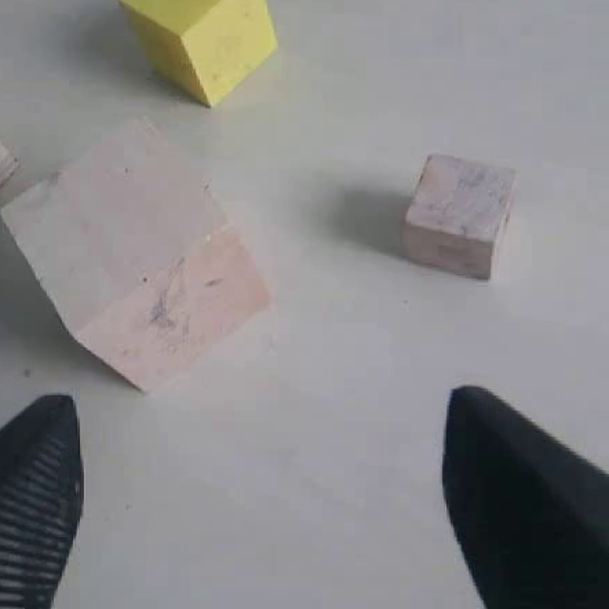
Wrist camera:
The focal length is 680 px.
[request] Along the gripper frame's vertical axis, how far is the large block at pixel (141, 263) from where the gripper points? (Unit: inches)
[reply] down: 1.0 inches
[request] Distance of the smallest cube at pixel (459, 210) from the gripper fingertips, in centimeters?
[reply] around 20.1 centimeters
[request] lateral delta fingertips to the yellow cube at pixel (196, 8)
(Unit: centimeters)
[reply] left: 2.9 centimeters
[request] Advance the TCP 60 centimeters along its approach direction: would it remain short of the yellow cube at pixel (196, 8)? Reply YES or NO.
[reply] NO
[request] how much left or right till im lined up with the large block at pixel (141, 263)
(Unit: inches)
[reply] left: 1.8 inches
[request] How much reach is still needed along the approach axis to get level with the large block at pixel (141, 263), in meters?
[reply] around 0.151 meters
